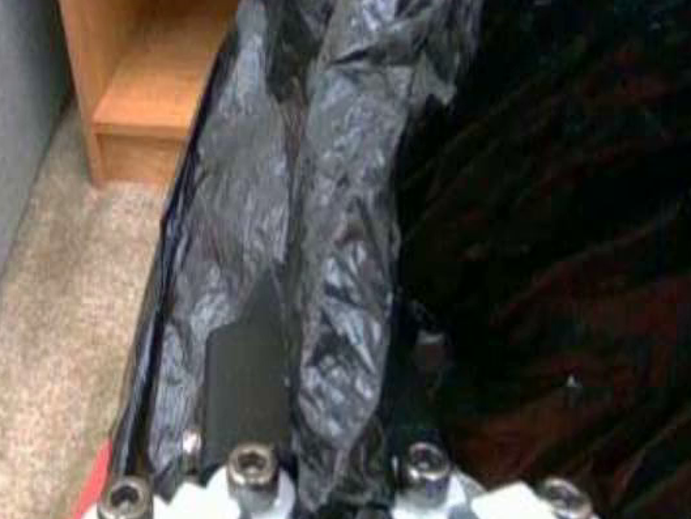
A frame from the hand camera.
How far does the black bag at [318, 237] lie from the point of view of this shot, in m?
0.104 m
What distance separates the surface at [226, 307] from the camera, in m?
0.123 m
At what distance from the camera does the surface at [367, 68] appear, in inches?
4.3 in
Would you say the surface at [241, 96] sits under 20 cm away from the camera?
yes
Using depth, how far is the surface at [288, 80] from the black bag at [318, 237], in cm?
4.2 cm
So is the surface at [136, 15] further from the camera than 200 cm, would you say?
no
